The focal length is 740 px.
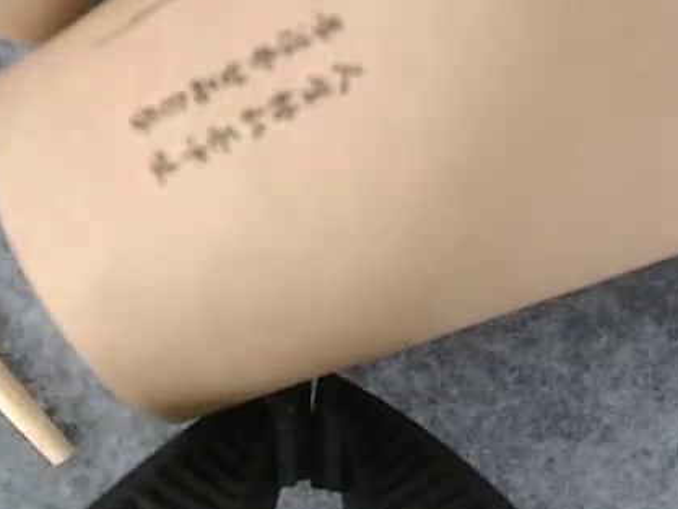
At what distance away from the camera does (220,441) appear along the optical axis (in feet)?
0.348

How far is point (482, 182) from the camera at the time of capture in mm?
78

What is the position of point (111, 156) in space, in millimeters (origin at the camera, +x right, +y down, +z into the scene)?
(-26, -11, 85)

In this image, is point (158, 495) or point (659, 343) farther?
point (659, 343)

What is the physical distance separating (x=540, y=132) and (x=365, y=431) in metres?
0.055

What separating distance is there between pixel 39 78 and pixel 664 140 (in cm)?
7.2

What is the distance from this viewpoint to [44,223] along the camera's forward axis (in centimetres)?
9.0

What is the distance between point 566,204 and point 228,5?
0.042 meters

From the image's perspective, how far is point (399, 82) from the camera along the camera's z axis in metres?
0.075

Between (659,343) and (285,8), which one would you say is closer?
(285,8)

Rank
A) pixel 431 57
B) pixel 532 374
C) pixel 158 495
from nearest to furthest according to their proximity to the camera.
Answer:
pixel 431 57, pixel 158 495, pixel 532 374

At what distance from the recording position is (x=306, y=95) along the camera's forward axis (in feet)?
0.255

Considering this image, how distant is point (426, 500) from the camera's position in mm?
95

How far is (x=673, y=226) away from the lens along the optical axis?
0.270 ft

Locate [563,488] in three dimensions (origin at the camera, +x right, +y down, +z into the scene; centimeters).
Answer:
(4.4, 4.6, 14.4)

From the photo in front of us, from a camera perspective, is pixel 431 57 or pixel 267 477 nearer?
pixel 431 57

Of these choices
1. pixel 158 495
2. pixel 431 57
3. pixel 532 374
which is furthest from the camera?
pixel 532 374

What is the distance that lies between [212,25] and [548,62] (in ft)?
0.116

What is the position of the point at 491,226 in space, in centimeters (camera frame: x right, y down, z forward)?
(1.7, -0.3, 8.0)

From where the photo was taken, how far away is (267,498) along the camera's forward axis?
0.351ft

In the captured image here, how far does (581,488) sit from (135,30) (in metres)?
0.116

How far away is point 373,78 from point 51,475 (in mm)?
97

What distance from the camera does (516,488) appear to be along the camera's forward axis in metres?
0.143
